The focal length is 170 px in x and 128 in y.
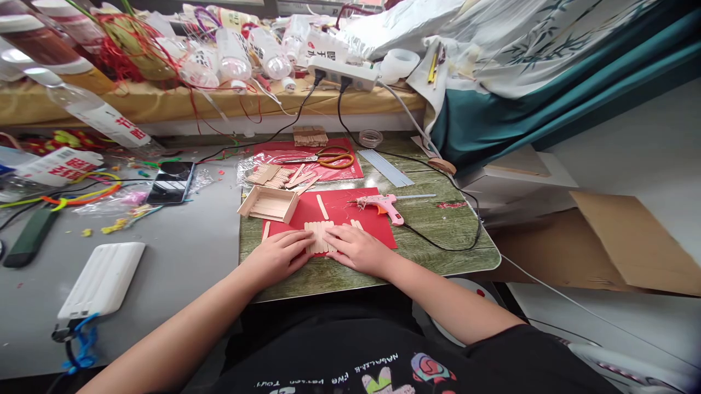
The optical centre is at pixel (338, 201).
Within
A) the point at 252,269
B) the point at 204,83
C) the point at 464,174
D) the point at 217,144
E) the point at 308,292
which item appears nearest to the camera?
the point at 252,269

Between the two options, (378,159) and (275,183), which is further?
(378,159)

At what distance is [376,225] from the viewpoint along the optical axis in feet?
1.364

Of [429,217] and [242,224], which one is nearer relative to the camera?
[242,224]

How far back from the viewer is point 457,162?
2.229ft

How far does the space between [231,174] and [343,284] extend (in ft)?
1.460

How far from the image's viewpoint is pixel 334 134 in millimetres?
596

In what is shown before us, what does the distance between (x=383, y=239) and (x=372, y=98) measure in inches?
18.13

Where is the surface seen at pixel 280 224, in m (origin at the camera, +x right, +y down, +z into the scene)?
(-0.134, 0.071, 0.403)

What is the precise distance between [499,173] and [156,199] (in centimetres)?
102.8

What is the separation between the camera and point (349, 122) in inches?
22.02

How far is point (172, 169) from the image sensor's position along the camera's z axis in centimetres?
56.6

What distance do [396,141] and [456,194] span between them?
298 mm

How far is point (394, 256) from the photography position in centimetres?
31.9

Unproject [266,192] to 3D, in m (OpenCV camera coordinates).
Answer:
(-0.171, -0.027, 0.419)

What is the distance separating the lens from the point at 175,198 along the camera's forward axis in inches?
16.24

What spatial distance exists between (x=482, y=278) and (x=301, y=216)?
4.135 feet

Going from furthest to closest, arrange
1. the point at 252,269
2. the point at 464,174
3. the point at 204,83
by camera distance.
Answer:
the point at 464,174, the point at 204,83, the point at 252,269

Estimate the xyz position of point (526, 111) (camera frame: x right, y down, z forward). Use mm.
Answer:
(507, -320, 465)

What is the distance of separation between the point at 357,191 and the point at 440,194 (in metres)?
0.237

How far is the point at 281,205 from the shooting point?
40.4 centimetres

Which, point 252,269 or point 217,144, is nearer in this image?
point 252,269

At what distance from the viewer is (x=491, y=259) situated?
0.402 meters
